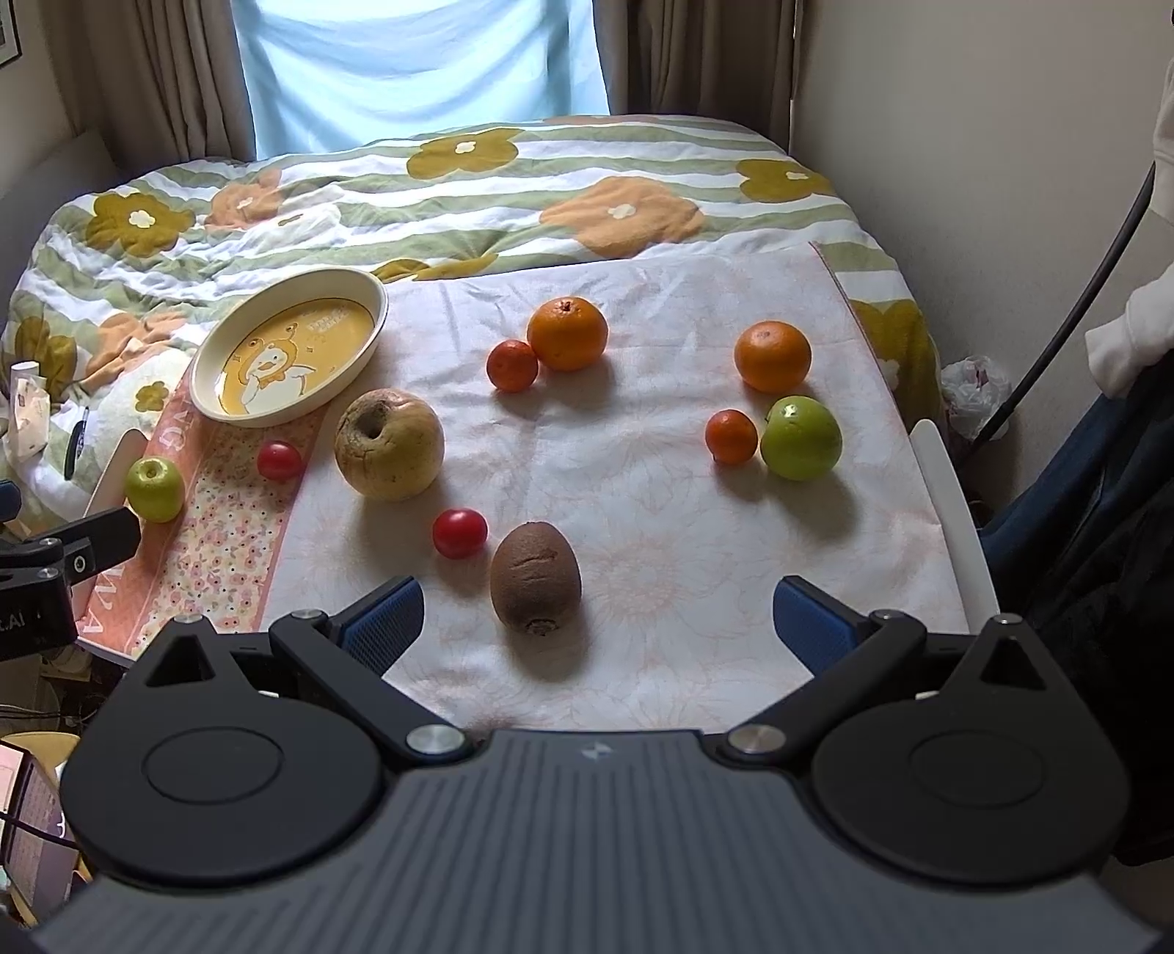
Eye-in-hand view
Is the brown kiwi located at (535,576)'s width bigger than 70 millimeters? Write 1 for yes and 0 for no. 0
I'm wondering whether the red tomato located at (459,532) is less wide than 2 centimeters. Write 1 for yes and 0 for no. 0
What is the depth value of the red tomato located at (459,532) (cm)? The red tomato located at (459,532) sits 31.2 centimeters from the camera.
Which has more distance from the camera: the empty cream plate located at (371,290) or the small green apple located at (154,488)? Comparing the small green apple located at (154,488) with the empty cream plate located at (371,290), the object at greater depth is the empty cream plate.
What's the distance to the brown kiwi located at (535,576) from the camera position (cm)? The estimated depth of the brown kiwi located at (535,576) from the camera is 28.1 centimeters.
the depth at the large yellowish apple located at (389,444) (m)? The depth of the large yellowish apple located at (389,444) is 0.311 meters.
